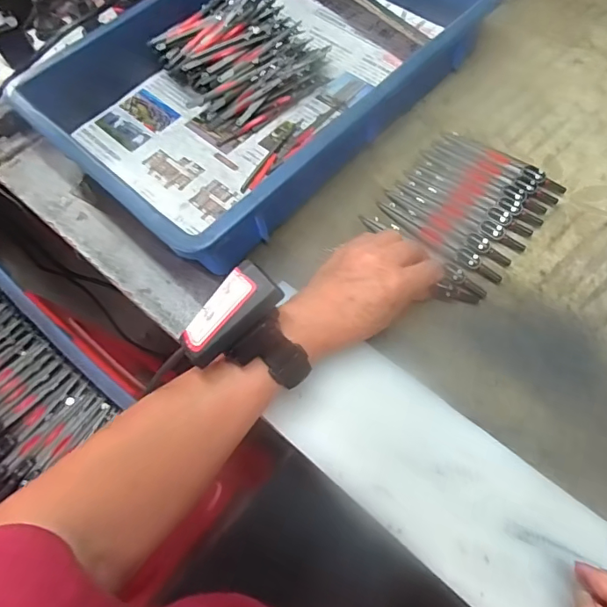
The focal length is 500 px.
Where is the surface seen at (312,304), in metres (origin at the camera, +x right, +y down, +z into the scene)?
(0.007, 0.000, 0.362)

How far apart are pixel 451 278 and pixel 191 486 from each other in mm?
245

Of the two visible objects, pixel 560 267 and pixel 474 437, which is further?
pixel 560 267

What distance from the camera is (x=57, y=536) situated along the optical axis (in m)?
0.269

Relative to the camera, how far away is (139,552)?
298 mm

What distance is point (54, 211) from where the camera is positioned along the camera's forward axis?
0.503 metres

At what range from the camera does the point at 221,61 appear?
498 mm

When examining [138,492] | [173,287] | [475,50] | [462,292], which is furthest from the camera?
[475,50]

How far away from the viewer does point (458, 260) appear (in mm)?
414

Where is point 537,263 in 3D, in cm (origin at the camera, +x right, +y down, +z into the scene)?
(20.4, -3.5, 41.4)

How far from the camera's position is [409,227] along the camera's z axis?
439 millimetres

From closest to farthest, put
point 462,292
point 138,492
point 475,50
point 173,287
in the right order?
point 138,492, point 462,292, point 173,287, point 475,50

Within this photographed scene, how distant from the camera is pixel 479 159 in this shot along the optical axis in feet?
1.508

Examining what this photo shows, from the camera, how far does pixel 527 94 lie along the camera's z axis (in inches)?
19.52

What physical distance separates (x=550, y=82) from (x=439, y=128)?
0.456 ft

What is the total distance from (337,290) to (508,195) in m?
0.197

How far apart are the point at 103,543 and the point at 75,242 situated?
0.289 meters

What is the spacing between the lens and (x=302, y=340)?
35.1 centimetres

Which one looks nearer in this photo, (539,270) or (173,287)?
(539,270)

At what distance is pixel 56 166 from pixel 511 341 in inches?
18.66

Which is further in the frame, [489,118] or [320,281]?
[489,118]

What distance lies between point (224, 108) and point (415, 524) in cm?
42.1

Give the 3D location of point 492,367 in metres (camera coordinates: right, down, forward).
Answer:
(0.148, 0.049, 0.382)
